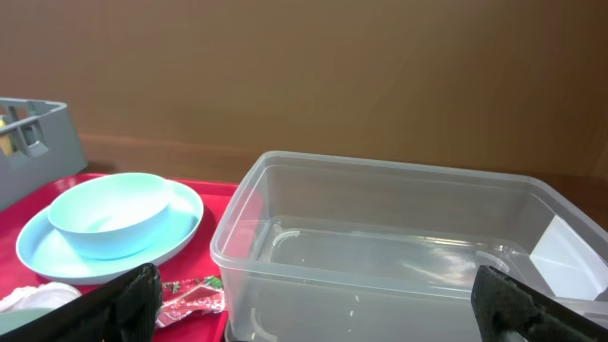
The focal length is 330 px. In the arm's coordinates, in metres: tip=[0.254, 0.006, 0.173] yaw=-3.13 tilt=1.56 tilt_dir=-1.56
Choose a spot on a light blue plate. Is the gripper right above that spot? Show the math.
Light blue plate: at (47, 256)
Going straight down, the gripper lands: below the image
Gap right in the image ≈ -0.262 m
Gap up in the image ≈ 0.180 m
Image right, in the arm's axes = (cos(yaw), sin(yaw)) = (cos(-3.13), sin(-3.13)) = (-1.000, -0.012)
Image up, in the arm's axes = (-sin(yaw), cos(yaw)) = (0.012, -1.000)
Move = gap right × image right + gap up × image up = -0.262 × (-1.000, -0.012) + 0.180 × (0.012, -1.000) = (0.264, -0.177) m
Goal = tip + move = (0.254, 0.006) + (0.264, -0.177) = (0.518, -0.171) m
Length of the move = √(0.264² + (-0.177)²) = 0.318 m
Lined up (within 0.02 m)? 0.318 ≥ 0.02, so no
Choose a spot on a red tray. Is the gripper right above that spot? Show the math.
Red tray: at (192, 265)
Going straight down, the gripper lands: below the image
Gap right in the image ≈ -0.117 m
Gap up in the image ≈ 0.185 m
Image right, in the arm's axes = (cos(yaw), sin(yaw)) = (cos(-3.13), sin(-3.13)) = (-1.000, -0.012)
Image up, in the arm's axes = (-sin(yaw), cos(yaw)) = (0.012, -1.000)
Move = gap right × image right + gap up × image up = -0.117 × (-1.000, -0.012) + 0.185 × (0.012, -1.000) = (0.119, -0.184) m
Goal = tip + move = (0.254, 0.006) + (0.119, -0.184) = (0.373, -0.178) m
Length of the move = √(0.119² + (-0.184)²) = 0.219 m
Lined up (within 0.02 m)? 0.219 ≥ 0.02, so no
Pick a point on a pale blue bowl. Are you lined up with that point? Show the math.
Pale blue bowl: at (110, 213)
Going straight down, the gripper lands: below the image
Gap right in the image ≈ -0.247 m
Gap up in the image ≈ 0.263 m
Image right, in the arm's axes = (cos(yaw), sin(yaw)) = (cos(-3.13), sin(-3.13)) = (-1.000, -0.012)
Image up, in the arm's axes = (-sin(yaw), cos(yaw)) = (0.012, -1.000)
Move = gap right × image right + gap up × image up = -0.247 × (-1.000, -0.012) + 0.263 × (0.012, -1.000) = (0.250, -0.260) m
Goal = tip + move = (0.254, 0.006) + (0.250, -0.260) = (0.504, -0.254) m
Length of the move = √(0.250² + (-0.260)²) = 0.361 m
Lined up (within 0.02 m)? 0.361 ≥ 0.02, so no
